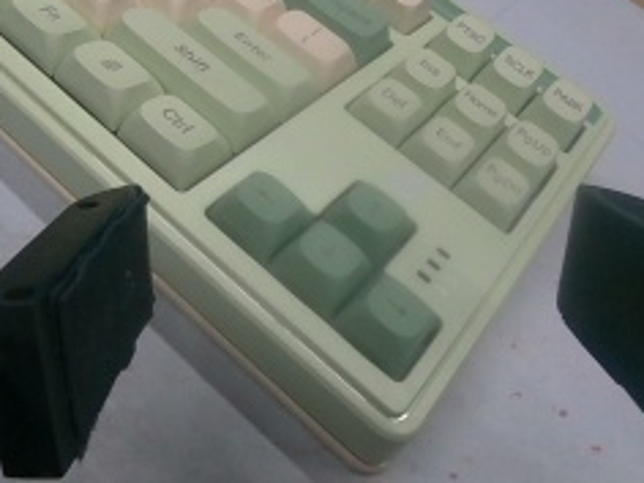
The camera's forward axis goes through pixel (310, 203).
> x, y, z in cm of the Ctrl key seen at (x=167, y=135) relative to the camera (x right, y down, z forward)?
-3.3, -1.6, 14.0
